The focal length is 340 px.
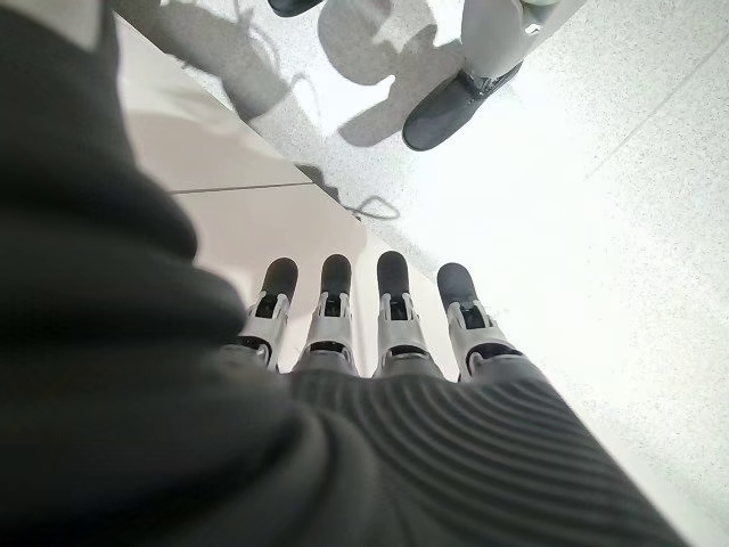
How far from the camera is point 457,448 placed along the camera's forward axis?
0.180 feet

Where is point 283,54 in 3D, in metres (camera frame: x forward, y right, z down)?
(0.495, -0.077, -0.323)

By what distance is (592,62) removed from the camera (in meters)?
0.41

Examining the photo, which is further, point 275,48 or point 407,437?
point 275,48

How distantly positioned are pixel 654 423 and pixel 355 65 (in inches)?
26.81

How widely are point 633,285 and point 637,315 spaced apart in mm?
45

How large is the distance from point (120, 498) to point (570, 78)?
1.859 feet

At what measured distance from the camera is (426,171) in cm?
48.9

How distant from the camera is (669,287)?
45.5 cm

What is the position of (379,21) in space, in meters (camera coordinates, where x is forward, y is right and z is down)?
(0.450, 0.058, -0.338)

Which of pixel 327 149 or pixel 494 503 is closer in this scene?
pixel 494 503

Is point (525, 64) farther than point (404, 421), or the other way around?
point (525, 64)

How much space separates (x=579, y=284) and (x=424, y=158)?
28.3 centimetres

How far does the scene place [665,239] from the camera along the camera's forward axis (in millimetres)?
440

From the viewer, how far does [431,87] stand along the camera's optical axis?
454mm

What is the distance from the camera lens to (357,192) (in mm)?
514

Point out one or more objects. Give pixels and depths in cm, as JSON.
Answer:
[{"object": "floor", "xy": [637, 205], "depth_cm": 43.4}]

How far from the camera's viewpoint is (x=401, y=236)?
51.4 cm
